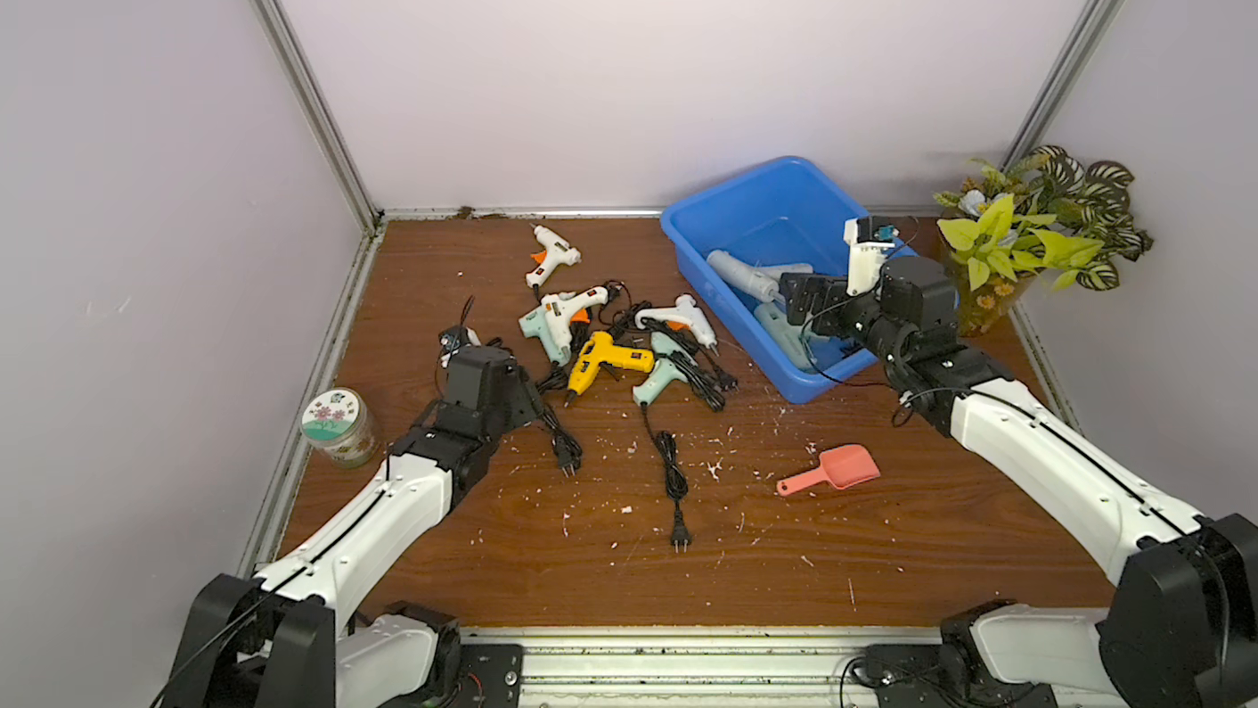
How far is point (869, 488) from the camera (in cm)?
89.2
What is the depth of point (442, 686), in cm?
67.1
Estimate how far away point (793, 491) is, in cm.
87.5
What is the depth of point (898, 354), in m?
0.632
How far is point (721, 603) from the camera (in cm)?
81.0
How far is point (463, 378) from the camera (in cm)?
67.3
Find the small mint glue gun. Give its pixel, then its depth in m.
(666, 370), 0.995 m
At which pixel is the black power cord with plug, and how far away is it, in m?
(676, 483), 0.897 m
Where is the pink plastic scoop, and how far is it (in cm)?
(852, 464), 91.2 cm
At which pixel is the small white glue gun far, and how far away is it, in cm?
(557, 251), 117.3 cm
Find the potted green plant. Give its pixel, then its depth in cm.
(995, 227), 87.2 cm
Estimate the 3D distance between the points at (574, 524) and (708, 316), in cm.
39.3
